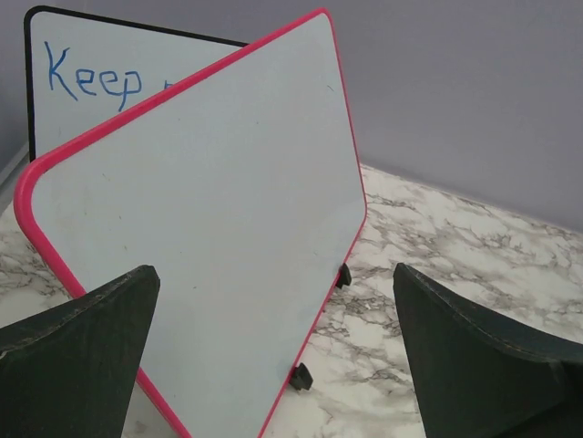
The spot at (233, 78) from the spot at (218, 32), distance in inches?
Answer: 13.5
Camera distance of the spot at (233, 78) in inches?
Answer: 12.0
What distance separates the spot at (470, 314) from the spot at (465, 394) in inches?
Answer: 0.7
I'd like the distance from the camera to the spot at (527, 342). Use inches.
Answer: 3.0
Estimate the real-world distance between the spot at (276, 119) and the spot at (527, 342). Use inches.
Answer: 12.4
